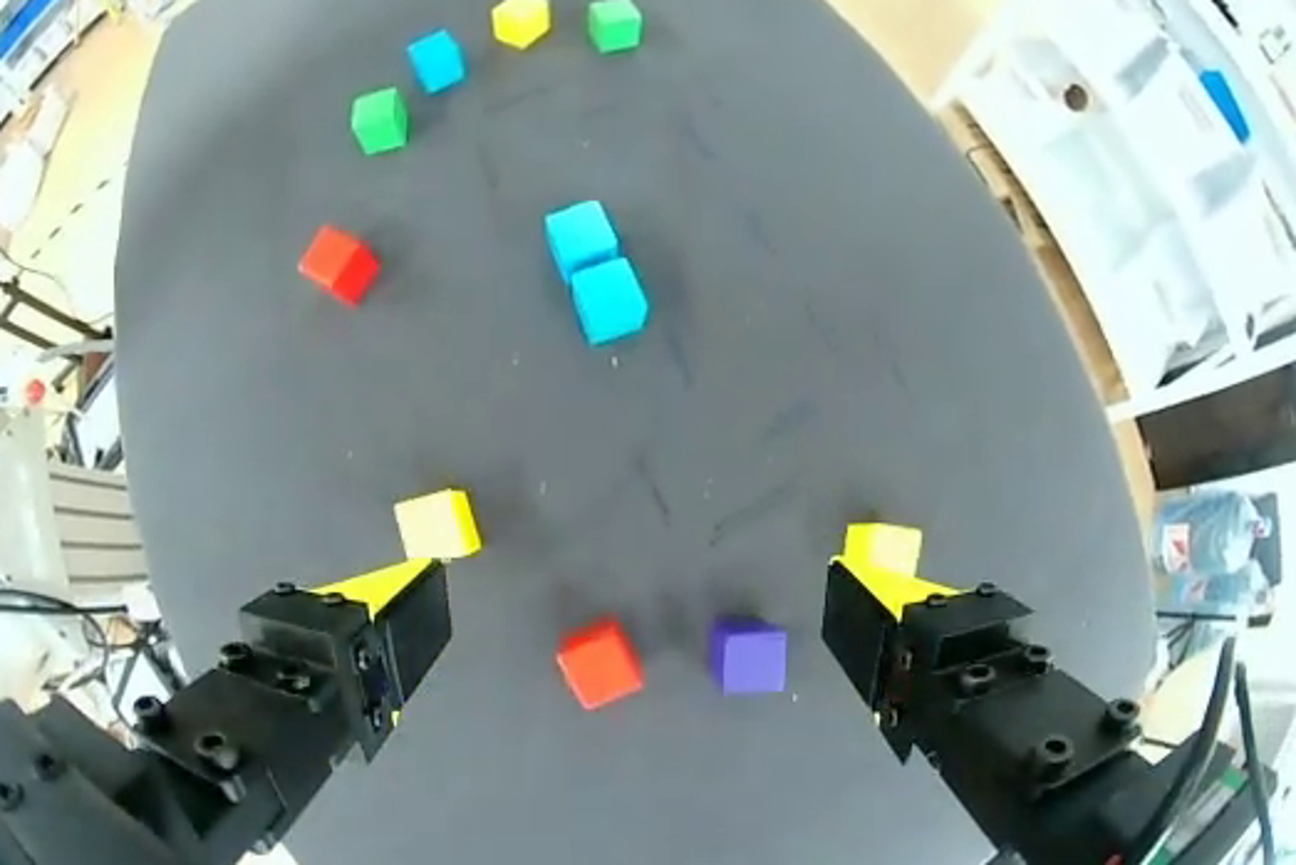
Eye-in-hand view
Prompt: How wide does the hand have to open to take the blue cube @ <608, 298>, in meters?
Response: 0.032 meters

